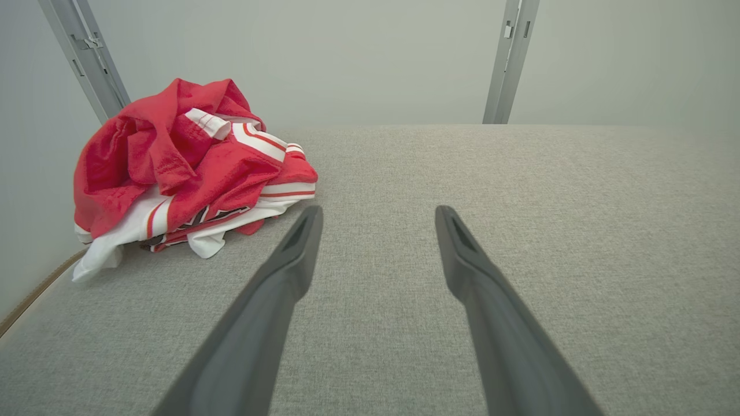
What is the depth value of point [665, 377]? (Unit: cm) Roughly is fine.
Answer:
16 cm
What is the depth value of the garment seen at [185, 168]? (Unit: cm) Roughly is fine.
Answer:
22 cm
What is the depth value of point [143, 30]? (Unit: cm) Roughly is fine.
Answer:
64 cm
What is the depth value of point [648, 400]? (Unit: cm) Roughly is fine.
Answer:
16 cm
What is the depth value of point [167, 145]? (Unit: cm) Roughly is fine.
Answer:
21 cm
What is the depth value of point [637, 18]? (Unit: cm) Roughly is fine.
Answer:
62 cm
